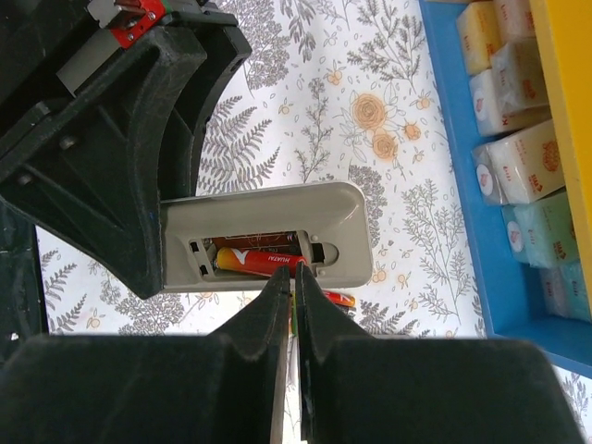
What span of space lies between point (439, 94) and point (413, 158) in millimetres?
82

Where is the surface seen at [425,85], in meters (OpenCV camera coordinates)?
(0.148, -0.160, 0.412)

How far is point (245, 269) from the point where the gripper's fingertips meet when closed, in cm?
2.5

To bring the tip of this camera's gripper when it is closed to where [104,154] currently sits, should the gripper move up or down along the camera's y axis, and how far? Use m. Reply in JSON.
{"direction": "up", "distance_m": 0.046}

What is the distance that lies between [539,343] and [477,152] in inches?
8.22

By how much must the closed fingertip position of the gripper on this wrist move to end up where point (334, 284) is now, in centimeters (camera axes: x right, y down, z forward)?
(1.8, 0.6, 0.8)

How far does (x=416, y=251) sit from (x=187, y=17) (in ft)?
1.14

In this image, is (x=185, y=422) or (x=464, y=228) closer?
(x=185, y=422)

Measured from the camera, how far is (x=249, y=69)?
368mm

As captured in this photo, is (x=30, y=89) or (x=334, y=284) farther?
(x=334, y=284)

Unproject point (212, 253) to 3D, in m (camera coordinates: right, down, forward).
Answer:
(-0.039, 0.013, 0.168)

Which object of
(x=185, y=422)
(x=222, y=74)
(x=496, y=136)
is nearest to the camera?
(x=185, y=422)

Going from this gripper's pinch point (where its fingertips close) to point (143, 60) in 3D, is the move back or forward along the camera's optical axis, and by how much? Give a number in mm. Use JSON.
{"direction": "back", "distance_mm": 42}

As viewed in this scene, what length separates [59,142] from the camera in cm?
13.0

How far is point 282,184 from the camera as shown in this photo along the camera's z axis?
1.220 feet

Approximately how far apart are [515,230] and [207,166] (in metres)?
0.34

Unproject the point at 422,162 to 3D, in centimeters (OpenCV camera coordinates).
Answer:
(14.2, -7.2, 40.9)

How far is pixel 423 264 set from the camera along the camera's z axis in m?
0.41

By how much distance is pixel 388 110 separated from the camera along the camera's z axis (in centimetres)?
40.1

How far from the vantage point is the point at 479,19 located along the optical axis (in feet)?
1.26

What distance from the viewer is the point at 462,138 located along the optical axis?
40.8 cm

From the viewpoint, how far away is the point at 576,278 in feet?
1.24

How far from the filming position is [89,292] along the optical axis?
0.33 metres

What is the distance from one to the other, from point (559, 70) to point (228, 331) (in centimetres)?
32.6

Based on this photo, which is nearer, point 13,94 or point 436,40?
point 13,94

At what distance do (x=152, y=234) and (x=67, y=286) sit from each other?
0.23m

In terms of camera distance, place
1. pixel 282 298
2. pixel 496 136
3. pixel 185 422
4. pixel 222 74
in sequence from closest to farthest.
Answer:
1. pixel 185 422
2. pixel 282 298
3. pixel 222 74
4. pixel 496 136
